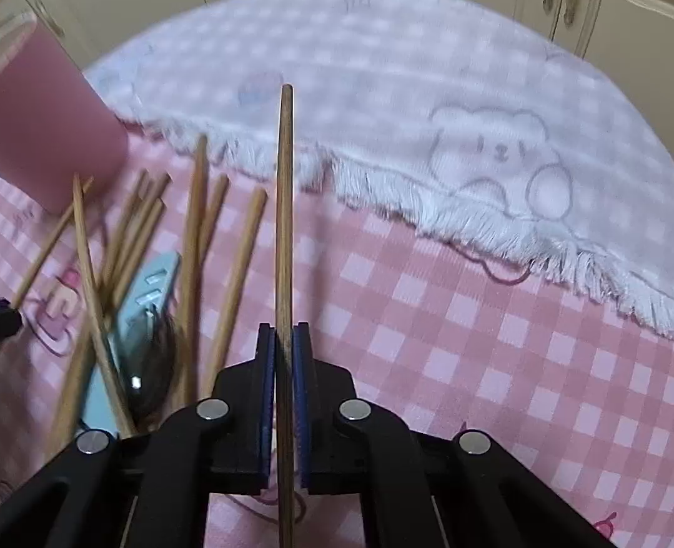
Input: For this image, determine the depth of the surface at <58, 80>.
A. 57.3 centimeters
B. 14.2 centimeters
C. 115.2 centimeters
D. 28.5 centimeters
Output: B
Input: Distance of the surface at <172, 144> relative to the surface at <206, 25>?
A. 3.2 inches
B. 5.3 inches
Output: B
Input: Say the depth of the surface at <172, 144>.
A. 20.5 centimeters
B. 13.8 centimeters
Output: A
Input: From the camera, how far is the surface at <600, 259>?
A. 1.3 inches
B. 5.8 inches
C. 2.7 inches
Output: B
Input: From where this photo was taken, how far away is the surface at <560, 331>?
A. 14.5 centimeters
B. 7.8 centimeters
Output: A
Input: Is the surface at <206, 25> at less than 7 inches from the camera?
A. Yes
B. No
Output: B
